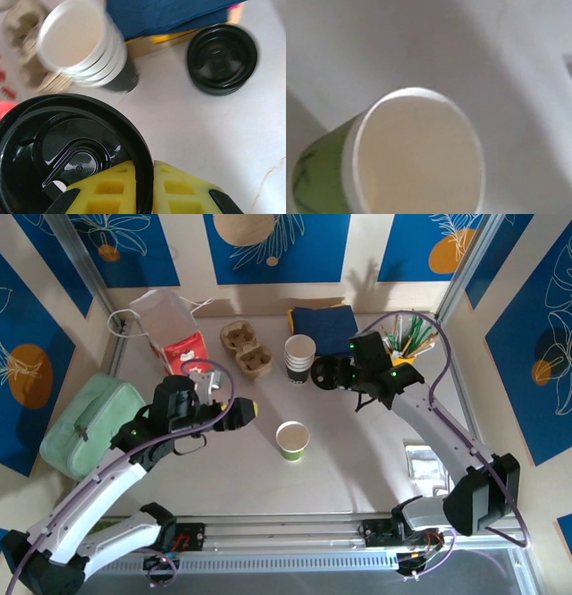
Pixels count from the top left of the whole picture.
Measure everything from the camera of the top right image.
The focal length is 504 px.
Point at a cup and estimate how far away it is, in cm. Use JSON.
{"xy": [392, 175], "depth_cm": 34.2}
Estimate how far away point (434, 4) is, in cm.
46.6
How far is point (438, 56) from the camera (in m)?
0.450
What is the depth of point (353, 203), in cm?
24.6
